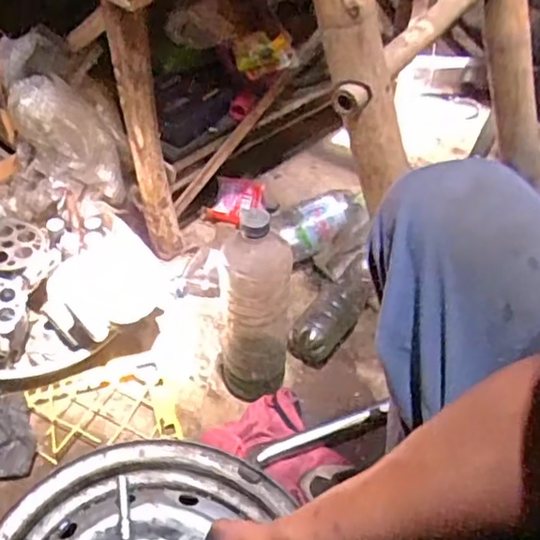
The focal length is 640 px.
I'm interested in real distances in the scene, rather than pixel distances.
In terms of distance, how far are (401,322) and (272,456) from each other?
0.386 m

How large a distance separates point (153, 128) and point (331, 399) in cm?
44.4

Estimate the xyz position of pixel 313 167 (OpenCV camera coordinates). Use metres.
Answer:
(0.079, -0.194, 1.239)

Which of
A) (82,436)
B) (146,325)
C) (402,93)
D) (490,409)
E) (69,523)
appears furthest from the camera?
(402,93)

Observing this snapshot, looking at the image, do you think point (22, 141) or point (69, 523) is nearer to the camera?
point (69, 523)

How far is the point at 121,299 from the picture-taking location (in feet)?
3.166

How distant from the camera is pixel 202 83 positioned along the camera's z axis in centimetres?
101.1

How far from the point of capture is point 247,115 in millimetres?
1089

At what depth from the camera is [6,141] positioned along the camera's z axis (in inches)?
39.76

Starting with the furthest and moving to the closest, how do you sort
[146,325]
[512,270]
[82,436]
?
[146,325]
[82,436]
[512,270]

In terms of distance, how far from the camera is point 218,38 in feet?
3.625

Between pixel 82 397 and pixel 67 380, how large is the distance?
34 mm

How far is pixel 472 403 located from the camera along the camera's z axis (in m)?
0.421

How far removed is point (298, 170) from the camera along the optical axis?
1.223 metres

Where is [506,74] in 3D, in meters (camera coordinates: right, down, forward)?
(0.368, -0.307, 1.073)

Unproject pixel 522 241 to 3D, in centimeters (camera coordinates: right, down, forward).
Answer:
(16.6, -1.9, 45.3)

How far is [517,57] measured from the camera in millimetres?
1052

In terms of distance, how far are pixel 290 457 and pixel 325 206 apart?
0.401 meters

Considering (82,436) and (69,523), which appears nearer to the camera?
(69,523)

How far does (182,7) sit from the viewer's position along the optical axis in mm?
987

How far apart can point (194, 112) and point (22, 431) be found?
1.835 feet

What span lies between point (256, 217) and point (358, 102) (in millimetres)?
164

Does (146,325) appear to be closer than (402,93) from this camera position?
Yes
